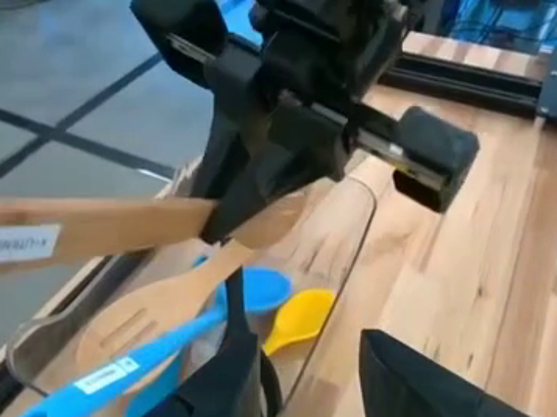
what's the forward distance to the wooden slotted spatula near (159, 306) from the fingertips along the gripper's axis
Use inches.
Counting only the direction the gripper points, the wooden slotted spatula near (159, 306) is ahead of the jaw tips by 9.6 in.
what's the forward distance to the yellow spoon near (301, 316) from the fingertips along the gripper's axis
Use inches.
Counting only the direction the gripper points, the yellow spoon near (301, 316) is ahead of the jaw tips by 11.6 in.
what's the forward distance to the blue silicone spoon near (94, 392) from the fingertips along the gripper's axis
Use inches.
Counting only the direction the gripper points, the blue silicone spoon near (94, 392) is ahead of the jaw tips by 5.2 in.
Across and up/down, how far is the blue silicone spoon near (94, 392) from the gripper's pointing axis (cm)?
The alignment correction needed for the blue silicone spoon near (94, 392) in the end effector's frame is 10.3 cm left and 9.8 cm down.
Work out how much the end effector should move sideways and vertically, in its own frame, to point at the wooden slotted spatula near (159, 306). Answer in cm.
Aligning the claw with the wooden slotted spatula near (159, 306) in the gripper frame takes 9.1 cm left and 9.9 cm down.
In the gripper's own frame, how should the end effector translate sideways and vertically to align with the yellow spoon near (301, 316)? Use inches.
The sideways and vertical offset from the gripper's axis to the yellow spoon near (301, 316) is 0.7 in right and 5.2 in down.
